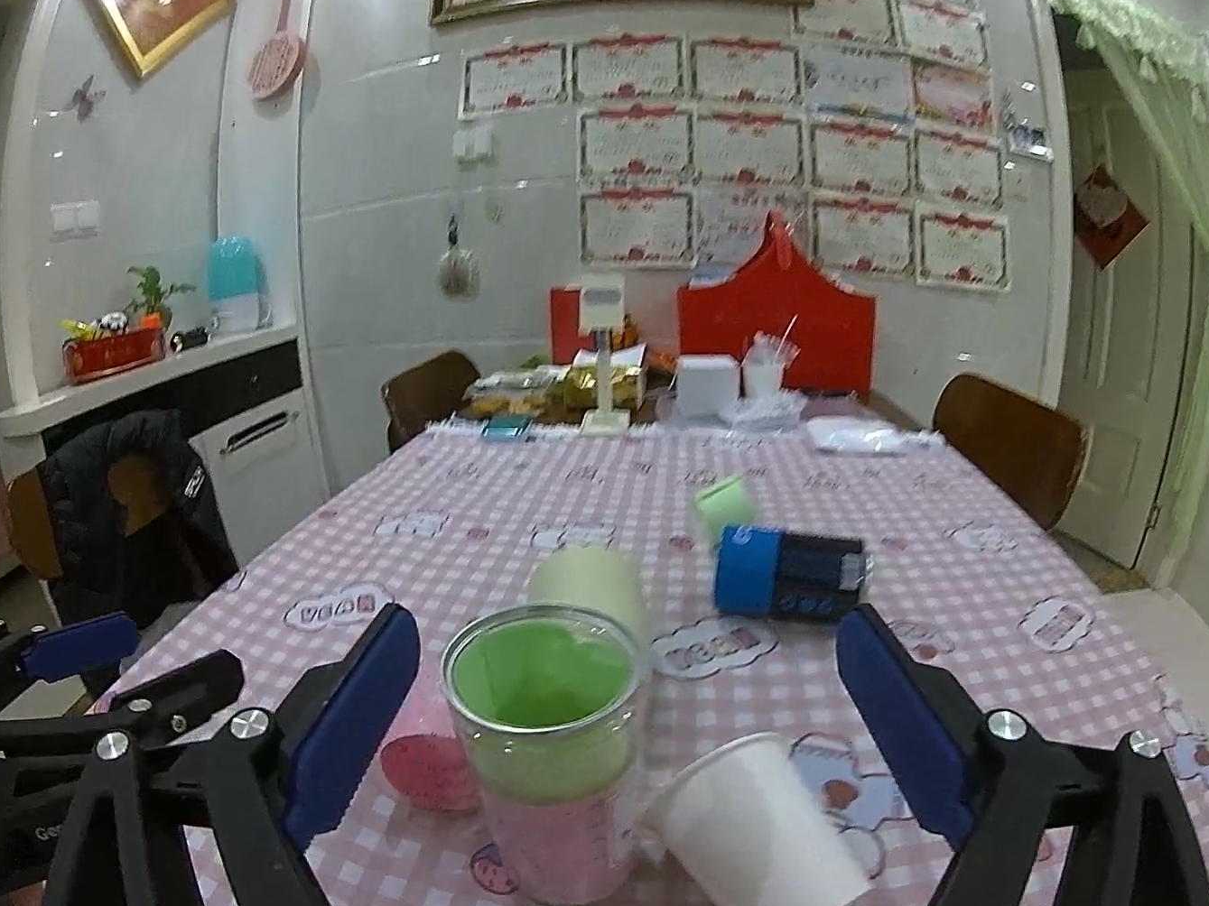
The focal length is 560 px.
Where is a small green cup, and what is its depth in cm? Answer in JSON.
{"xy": [723, 503], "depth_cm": 49.8}
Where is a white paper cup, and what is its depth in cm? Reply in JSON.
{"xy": [764, 841], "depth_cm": 17.4}
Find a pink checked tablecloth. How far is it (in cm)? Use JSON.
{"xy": [1035, 683], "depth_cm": 29.6}
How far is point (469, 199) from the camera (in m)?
1.26
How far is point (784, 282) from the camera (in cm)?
105.0
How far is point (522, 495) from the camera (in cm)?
63.9
